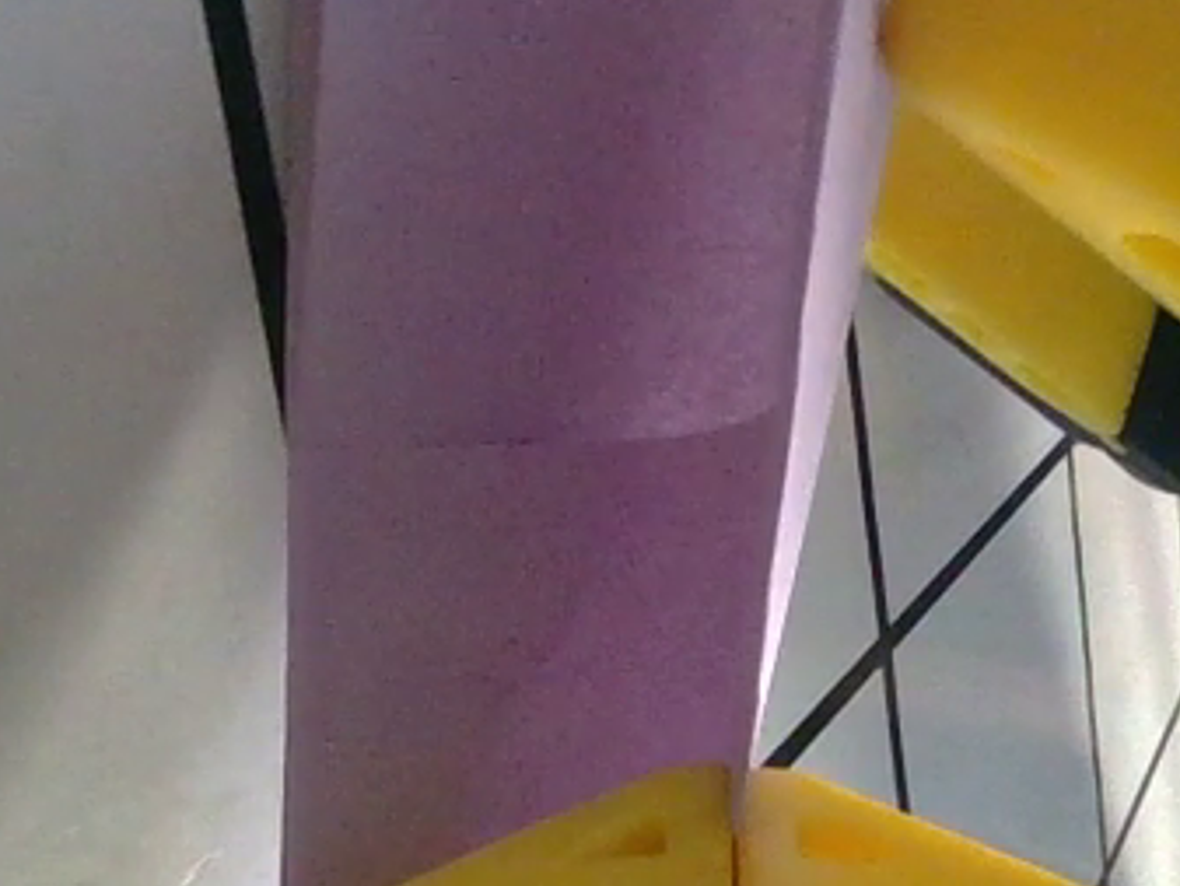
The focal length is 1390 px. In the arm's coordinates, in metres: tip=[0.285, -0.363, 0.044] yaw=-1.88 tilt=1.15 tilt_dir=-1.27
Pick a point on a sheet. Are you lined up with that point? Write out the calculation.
Sheet: pixel (568, 187)
Going straight down, the gripper lands at: (409, 791)
Gap right in the picture: about 0.010 m
Gap up in the picture: about 0.048 m
Picture right, in the arm's axes = (cos(yaw), sin(yaw)) = (cos(-1.88), sin(-1.88)) = (-0.304, -0.953)
Picture up, in the arm's axes = (-sin(yaw), cos(yaw)) = (0.953, -0.304)
Move = gap right * picture right + gap up * picture up = 0.010 * (-0.304, -0.953) + 0.048 * (0.953, -0.304) = (0.043, -0.024) m
Target = tip + move = (0.285, -0.363) + (0.043, -0.024) = (0.328, -0.387) m
Length of the move = sqrt(0.043^2 + (-0.024)^2) = 0.049 m
Lined up (within 0.02 m)? 0.049 >= 0.02, so no
